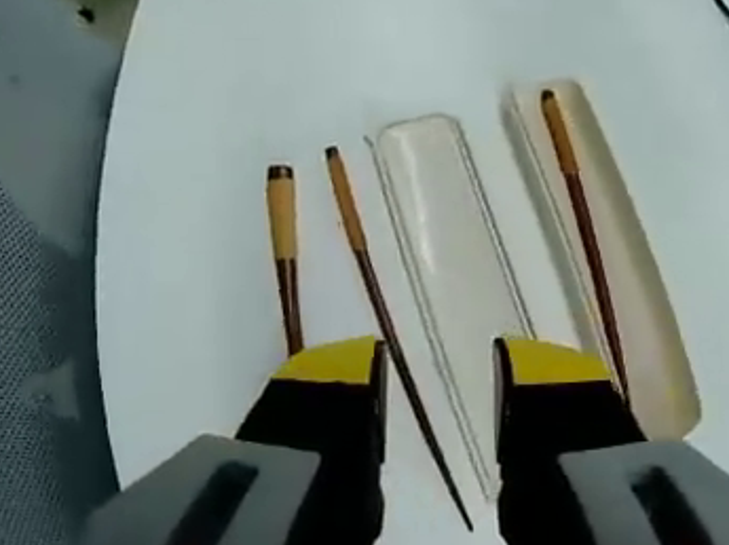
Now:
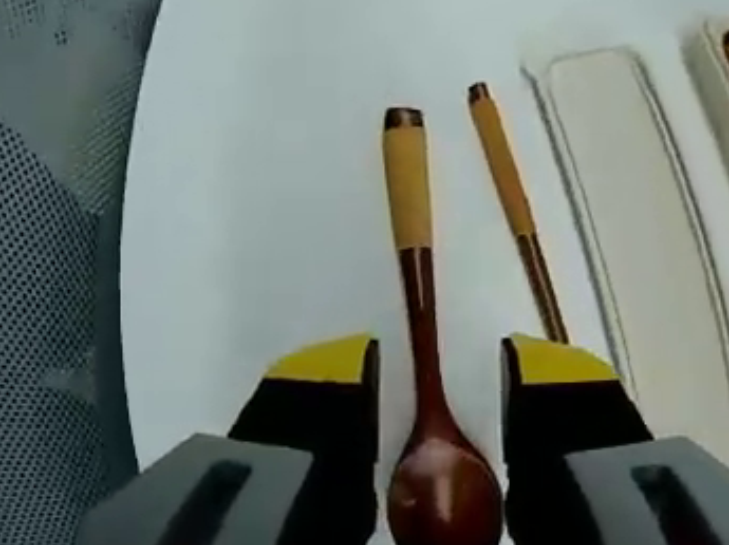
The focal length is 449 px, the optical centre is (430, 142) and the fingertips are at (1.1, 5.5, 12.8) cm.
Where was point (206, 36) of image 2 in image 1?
[149, 115]
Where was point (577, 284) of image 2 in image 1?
[403, 298]
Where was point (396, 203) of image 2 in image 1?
[276, 239]
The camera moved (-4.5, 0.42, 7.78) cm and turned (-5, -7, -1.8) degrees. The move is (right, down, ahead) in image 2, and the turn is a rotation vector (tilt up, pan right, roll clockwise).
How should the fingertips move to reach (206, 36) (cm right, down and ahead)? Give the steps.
Same point in image 1: (149, 115)
Lens distortion: too large to triangulate
Depth: about 19.0 cm
Right of the camera: about -10.7 cm
Down from the camera: about -5.0 cm
Offset = (right, down, depth) - fingertips = (-10.7, -5.0, 19.0) - (1.1, 5.5, 12.8) = (-11.8, -10.5, 6.2) cm
Between the fingers? no
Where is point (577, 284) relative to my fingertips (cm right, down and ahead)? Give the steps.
Same point in image 1: (403, 298)
Lens distortion: too large to triangulate
Depth: about 15.4 cm
Right of the camera: about 5.5 cm
Down from the camera: about 5.3 cm
Offset = (right, down, depth) - fingertips = (5.5, 5.3, 15.4) - (1.1, 5.5, 12.8) = (4.4, -0.2, 2.6) cm
Between the fingers? no
